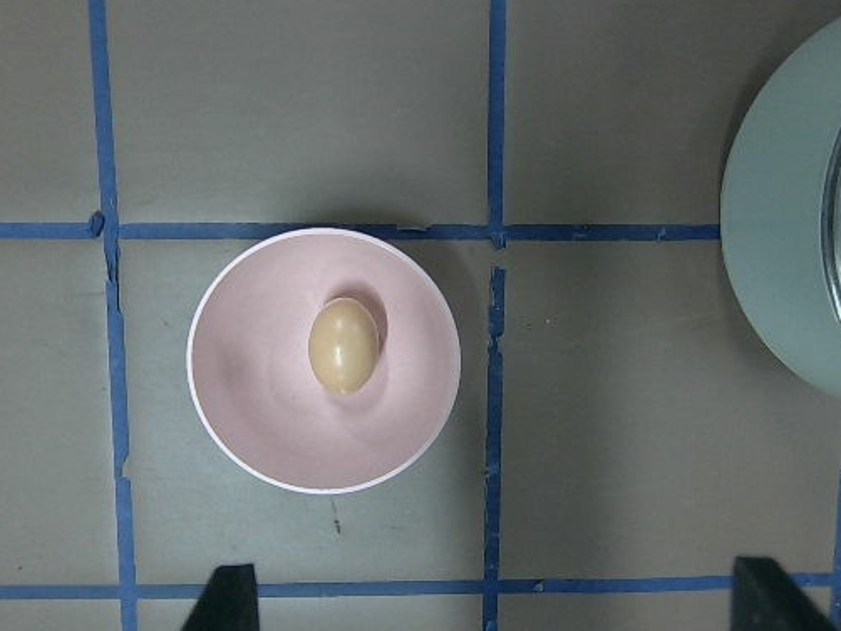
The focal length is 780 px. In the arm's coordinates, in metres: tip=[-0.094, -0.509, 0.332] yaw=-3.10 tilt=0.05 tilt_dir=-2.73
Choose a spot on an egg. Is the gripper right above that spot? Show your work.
Egg: at (342, 347)
Going straight down, the gripper lands at: (428, 352)
Error right in the image ≈ -0.051 m
Error up in the image ≈ 0.005 m
Image right, in the arm's axes = (cos(yaw), sin(yaw)) = (cos(-3.10), sin(-3.10)) = (-0.999, -0.042)
Image up, in the arm's axes = (-sin(yaw), cos(yaw)) = (0.042, -0.999)
Move = error right × image right + error up × image up = -0.051 × (-0.999, -0.042) + 0.005 × (0.042, -0.999) = (0.051, -0.003) m
Goal = tip + move = (-0.094, -0.509) + (0.051, -0.003) = (-0.043, -0.512) m
Length of the move = √(0.051² + (-0.003)²) = 0.051 m
Lined up (within 0.02 m)? 0.051 ≥ 0.02, so no
